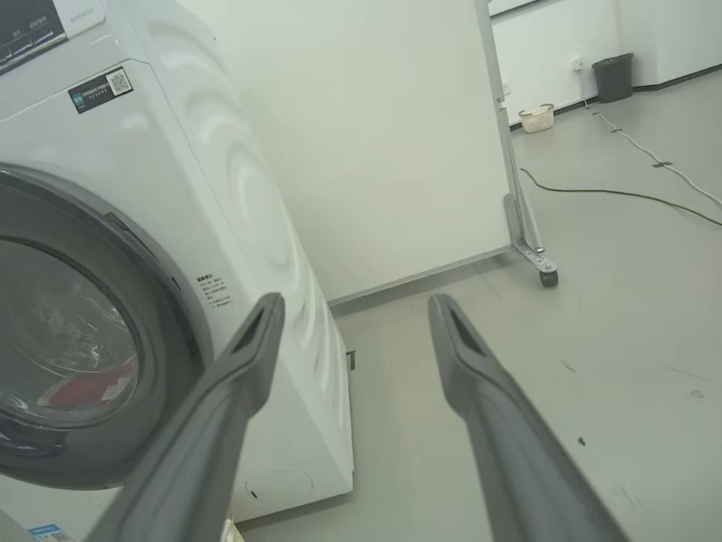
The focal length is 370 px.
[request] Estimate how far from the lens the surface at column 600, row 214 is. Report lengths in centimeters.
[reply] 130.2 cm
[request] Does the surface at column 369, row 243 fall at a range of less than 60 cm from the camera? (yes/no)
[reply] no
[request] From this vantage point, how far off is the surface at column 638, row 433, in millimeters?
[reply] 586 mm
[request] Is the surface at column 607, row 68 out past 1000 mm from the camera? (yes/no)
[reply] yes
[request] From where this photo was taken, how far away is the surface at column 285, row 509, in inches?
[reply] 24.1 in
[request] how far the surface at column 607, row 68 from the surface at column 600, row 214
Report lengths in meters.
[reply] 1.892 m
